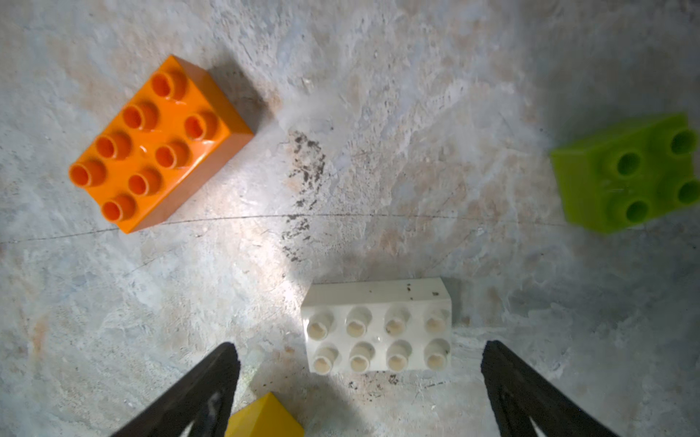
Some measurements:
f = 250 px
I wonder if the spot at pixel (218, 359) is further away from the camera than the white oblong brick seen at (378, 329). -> No.
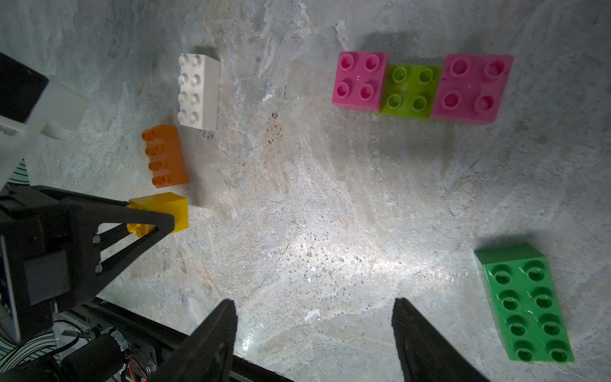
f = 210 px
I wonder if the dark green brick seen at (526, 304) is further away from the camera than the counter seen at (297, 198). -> No.
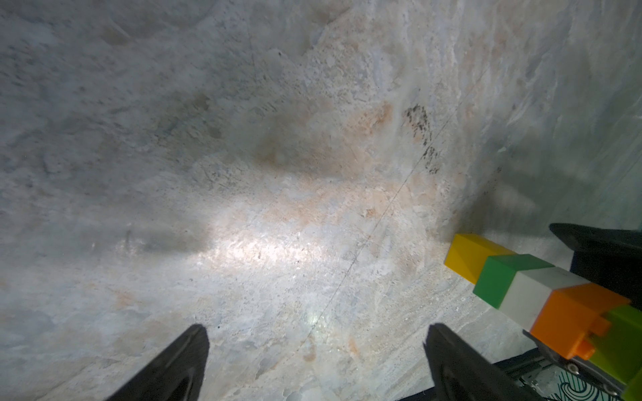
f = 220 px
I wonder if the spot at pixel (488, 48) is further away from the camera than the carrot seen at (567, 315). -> Yes.
